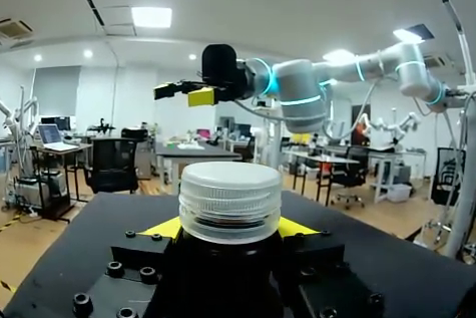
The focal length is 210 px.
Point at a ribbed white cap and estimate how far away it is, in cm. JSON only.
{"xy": [228, 203], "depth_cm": 7.0}
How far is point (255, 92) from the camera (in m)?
0.467
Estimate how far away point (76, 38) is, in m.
2.334
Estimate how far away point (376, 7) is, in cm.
156.1
